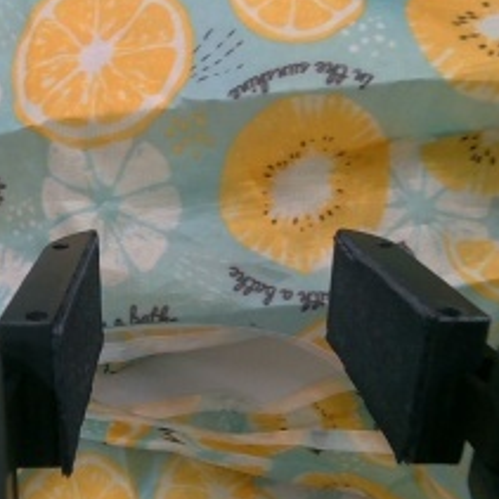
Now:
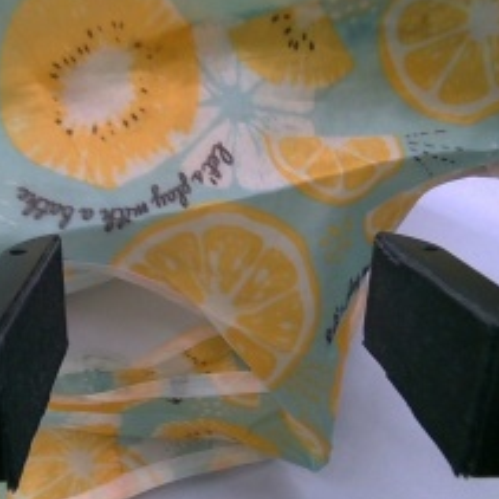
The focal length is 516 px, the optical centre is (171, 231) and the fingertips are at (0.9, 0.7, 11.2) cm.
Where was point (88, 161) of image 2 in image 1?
[289, 248]
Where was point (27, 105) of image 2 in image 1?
[242, 197]
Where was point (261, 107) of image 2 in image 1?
[442, 212]
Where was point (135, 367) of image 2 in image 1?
[268, 412]
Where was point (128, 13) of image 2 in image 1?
[339, 129]
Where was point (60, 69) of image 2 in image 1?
[272, 170]
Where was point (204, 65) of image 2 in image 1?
[395, 172]
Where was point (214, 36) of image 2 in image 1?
[407, 150]
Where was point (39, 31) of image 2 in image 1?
[262, 140]
